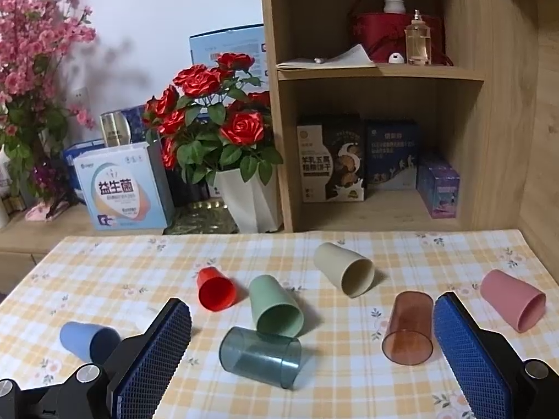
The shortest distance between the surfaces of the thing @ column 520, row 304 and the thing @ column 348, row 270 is 18.9 cm.
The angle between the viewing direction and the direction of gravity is 64°.
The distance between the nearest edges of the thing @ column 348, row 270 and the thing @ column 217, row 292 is 15.0 cm.
